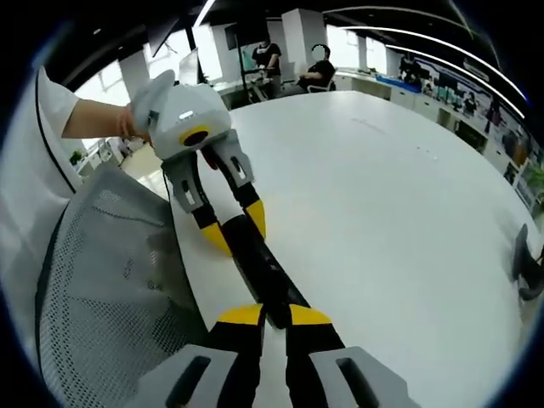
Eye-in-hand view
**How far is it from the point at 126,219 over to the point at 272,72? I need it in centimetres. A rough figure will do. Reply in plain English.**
The distance separating the point at 126,219 and the point at 272,72 is roughly 241 centimetres.

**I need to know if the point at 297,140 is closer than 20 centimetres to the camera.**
No

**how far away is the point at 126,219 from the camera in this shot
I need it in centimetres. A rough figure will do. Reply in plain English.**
Seen from the camera, the point at 126,219 lies at a depth of 23 centimetres.

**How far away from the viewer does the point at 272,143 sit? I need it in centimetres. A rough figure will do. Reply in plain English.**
From the viewpoint of this photo, the point at 272,143 is 40 centimetres away.

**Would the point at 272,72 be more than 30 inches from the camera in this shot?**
Yes

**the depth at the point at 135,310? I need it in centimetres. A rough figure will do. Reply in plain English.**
The point at 135,310 has a depth from the camera of 15 centimetres.

